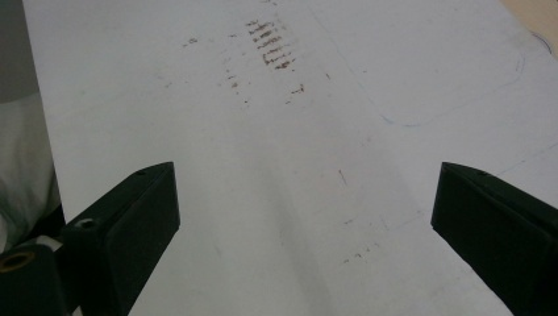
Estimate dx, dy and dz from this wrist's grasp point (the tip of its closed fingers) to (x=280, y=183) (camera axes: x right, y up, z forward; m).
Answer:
(-0.007, -0.017, 0.144)

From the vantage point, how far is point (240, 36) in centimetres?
31.2

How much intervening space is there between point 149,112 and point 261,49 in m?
0.133

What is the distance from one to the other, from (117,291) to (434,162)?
27.0 cm

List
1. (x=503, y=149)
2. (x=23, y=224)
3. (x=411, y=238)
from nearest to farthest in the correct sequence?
(x=411, y=238), (x=503, y=149), (x=23, y=224)

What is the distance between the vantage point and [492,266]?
0.074m

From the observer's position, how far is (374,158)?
0.264 m

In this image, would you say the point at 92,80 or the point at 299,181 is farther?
the point at 92,80

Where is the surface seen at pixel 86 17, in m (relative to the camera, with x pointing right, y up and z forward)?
(-0.219, 0.159, 0.323)

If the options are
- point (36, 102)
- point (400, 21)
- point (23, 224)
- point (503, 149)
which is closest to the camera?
point (503, 149)

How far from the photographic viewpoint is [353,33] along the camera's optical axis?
1.025 feet

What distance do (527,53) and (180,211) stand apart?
1.272ft

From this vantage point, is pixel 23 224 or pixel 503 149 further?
pixel 23 224

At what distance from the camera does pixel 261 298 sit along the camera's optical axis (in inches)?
8.90

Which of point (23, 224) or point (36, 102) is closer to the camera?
point (23, 224)

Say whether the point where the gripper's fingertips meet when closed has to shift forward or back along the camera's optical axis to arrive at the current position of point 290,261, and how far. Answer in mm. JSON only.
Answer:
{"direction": "forward", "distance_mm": 123}

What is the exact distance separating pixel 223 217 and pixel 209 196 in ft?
0.074

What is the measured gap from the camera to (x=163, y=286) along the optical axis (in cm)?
23.0

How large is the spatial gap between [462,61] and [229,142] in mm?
258

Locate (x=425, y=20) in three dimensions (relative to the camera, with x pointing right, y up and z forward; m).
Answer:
(0.165, 0.154, 0.318)

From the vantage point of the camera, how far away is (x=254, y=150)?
0.267 metres

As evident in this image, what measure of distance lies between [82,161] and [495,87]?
1.351 feet

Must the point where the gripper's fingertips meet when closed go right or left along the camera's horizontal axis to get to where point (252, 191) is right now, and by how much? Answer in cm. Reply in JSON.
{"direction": "left", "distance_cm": 3.2}

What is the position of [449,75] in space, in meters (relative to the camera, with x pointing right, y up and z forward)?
(0.177, 0.085, 0.294)

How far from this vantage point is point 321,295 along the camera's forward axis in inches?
8.90

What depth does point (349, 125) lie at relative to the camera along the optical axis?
0.903 ft

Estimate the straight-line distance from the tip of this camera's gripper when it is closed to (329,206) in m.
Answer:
0.146
